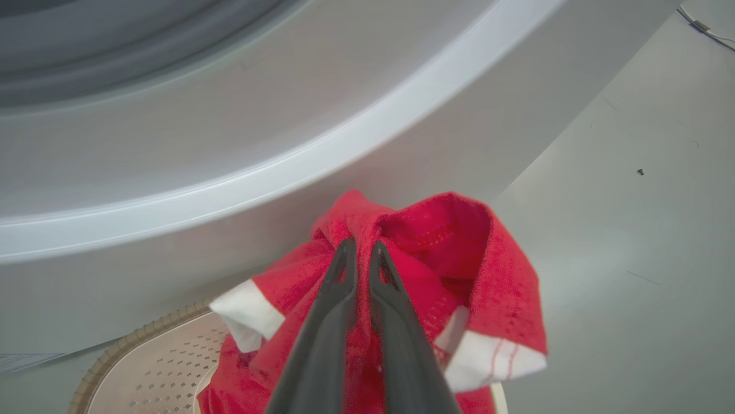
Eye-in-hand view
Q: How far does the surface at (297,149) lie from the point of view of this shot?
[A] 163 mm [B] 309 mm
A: A
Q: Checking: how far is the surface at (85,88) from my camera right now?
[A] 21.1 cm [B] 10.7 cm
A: B
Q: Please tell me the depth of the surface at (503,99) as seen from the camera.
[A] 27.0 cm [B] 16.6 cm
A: B
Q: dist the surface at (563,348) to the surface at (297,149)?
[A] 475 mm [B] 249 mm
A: A
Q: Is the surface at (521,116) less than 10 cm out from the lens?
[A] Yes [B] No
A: B
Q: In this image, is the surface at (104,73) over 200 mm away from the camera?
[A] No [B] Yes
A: A
